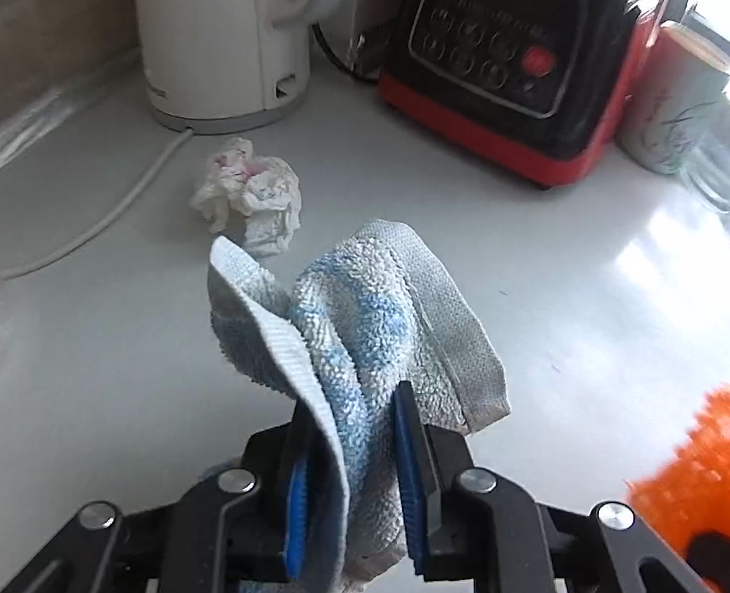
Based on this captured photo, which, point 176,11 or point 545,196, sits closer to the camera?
point 176,11

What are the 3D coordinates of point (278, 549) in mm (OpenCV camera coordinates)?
(-13, 40, 63)

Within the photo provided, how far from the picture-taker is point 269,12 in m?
0.261

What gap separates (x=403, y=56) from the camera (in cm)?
31.8

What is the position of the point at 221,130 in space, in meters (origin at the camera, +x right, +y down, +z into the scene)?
(-0.113, -0.131, 0.329)

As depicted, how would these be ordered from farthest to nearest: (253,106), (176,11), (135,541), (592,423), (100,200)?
(253,106)
(100,200)
(176,11)
(592,423)
(135,541)

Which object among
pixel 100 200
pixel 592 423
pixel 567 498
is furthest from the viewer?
pixel 100 200

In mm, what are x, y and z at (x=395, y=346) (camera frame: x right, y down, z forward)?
(8, 13, 118)

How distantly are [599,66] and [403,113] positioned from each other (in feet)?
0.574

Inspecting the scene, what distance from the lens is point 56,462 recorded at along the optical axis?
0.183m

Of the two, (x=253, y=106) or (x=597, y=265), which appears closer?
(x=597, y=265)

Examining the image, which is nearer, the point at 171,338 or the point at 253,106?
the point at 171,338

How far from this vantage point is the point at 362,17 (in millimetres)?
352

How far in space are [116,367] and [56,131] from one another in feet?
0.890

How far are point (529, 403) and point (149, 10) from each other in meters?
0.364

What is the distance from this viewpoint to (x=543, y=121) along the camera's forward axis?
28.1 centimetres

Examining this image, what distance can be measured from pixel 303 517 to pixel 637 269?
0.310 m

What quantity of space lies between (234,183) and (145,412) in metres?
0.136

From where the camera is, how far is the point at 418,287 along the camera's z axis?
0.132 meters

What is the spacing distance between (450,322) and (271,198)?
0.511 ft

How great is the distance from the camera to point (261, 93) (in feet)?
1.029

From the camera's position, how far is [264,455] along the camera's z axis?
0.086m

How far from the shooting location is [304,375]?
0.098m
